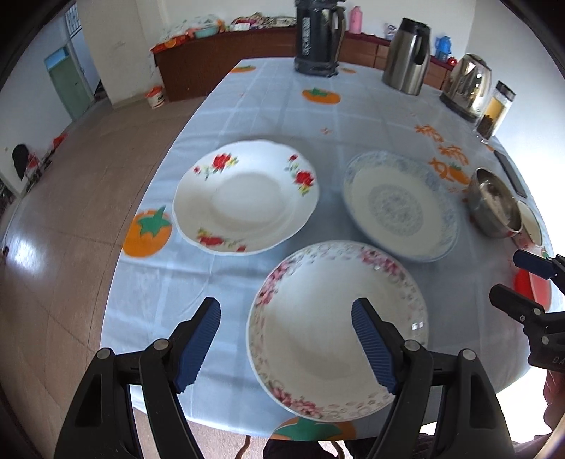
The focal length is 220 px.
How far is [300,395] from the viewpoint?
0.533 ft

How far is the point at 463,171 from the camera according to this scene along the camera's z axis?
31.2cm

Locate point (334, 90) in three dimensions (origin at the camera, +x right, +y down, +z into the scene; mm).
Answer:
(123, -382, 434)

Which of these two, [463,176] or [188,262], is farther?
[463,176]

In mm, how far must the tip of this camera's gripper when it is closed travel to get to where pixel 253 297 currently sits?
97

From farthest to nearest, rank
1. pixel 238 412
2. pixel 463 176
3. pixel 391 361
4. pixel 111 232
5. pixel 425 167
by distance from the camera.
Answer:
1. pixel 111 232
2. pixel 463 176
3. pixel 425 167
4. pixel 238 412
5. pixel 391 361

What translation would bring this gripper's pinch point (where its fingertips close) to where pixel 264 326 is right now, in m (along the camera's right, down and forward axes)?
(-0.019, 0.043, 0.061)

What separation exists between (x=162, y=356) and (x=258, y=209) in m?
0.217

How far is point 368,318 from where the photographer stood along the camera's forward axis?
0.096m

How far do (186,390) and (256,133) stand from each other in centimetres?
39.0

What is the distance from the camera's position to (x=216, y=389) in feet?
0.574

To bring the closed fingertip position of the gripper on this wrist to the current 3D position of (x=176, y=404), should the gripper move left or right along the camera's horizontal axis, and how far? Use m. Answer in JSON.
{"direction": "left", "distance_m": 0.034}

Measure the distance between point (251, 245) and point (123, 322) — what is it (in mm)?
195

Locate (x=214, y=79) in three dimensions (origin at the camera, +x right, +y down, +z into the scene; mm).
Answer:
(-802, -1866, 1859)

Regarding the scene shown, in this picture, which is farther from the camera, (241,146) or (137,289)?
(241,146)

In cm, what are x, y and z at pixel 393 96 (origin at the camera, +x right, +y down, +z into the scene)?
(30.2, -40.8, 44.3)

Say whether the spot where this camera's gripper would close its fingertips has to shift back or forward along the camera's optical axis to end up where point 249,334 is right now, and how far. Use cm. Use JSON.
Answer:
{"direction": "forward", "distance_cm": 4.3}

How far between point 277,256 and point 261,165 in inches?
5.36

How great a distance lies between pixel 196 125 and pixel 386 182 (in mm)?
372

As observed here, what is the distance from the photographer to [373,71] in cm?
54.3

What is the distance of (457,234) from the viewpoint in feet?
0.696

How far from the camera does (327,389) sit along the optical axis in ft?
0.558

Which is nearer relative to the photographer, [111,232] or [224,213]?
[224,213]

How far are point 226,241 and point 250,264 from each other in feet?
0.121

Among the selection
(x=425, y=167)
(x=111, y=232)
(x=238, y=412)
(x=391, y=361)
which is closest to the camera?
(x=391, y=361)

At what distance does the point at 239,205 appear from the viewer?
0.269m

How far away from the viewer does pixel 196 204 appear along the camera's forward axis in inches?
10.13
